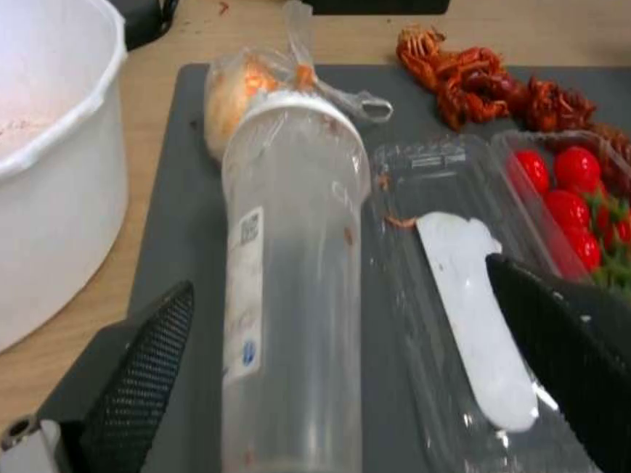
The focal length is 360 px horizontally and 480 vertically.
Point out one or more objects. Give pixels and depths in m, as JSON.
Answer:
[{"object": "cup", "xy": [292, 303], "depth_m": 0.143}]

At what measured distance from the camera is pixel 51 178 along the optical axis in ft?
0.52

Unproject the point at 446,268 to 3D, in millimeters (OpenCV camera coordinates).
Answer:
(89, 16, 243)

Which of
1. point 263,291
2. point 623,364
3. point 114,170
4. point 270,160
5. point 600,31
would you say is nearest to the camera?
point 623,364

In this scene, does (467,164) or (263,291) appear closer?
(263,291)

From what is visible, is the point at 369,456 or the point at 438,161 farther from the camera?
the point at 438,161

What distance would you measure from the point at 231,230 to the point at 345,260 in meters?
0.06

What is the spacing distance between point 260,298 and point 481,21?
0.54m

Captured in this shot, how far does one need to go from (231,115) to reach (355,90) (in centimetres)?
16.7

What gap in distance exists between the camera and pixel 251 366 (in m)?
0.14

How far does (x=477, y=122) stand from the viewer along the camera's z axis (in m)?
0.36

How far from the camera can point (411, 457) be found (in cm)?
17.7

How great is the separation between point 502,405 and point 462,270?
0.236 feet

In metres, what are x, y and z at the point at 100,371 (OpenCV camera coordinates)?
(-0.048, 0.023, 0.077)

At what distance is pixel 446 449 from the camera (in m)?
0.17

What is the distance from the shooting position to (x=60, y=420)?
6.6cm

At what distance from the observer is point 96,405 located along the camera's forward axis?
70 mm

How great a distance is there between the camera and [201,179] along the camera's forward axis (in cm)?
28.5
